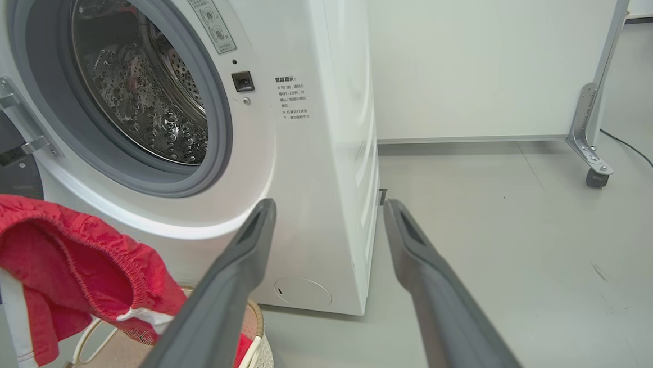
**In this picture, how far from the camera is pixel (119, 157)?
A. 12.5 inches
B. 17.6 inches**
B

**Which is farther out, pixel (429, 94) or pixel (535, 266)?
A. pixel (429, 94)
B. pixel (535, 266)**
A

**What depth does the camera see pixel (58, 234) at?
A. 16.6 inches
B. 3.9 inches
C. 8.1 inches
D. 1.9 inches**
C

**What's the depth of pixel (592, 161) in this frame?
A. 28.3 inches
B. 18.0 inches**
A

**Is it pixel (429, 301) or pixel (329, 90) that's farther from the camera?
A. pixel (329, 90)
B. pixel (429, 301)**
A

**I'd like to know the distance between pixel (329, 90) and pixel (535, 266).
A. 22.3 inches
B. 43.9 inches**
A

